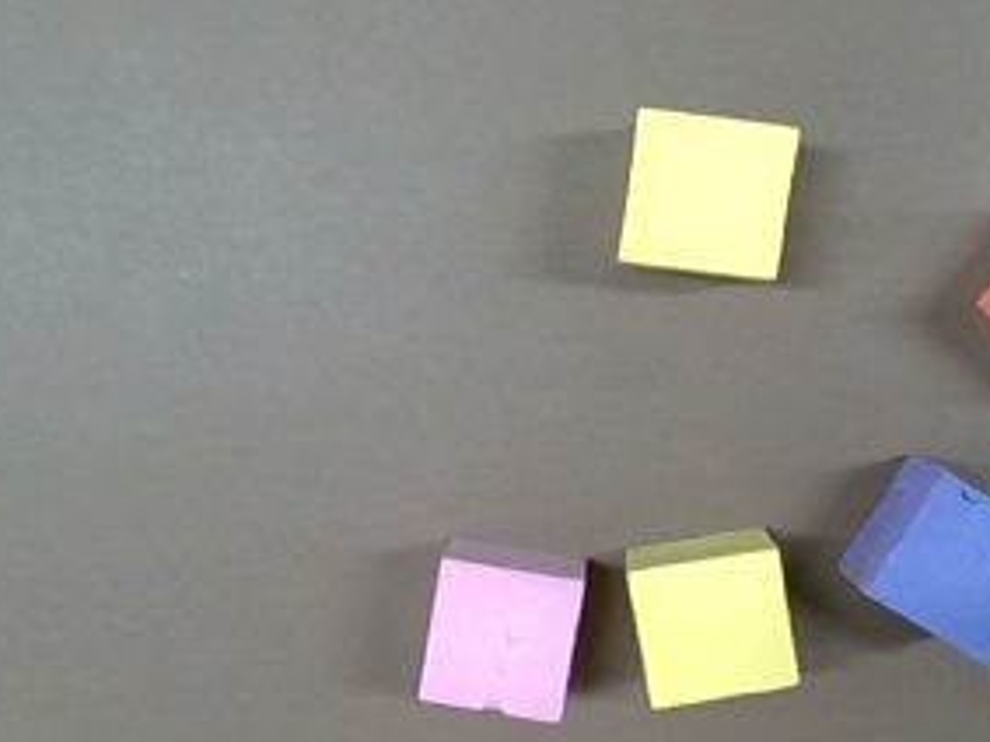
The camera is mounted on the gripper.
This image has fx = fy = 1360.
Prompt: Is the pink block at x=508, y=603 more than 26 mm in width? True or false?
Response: true

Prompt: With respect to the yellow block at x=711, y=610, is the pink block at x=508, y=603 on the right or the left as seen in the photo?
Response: left

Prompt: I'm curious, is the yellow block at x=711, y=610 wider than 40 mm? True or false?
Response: true

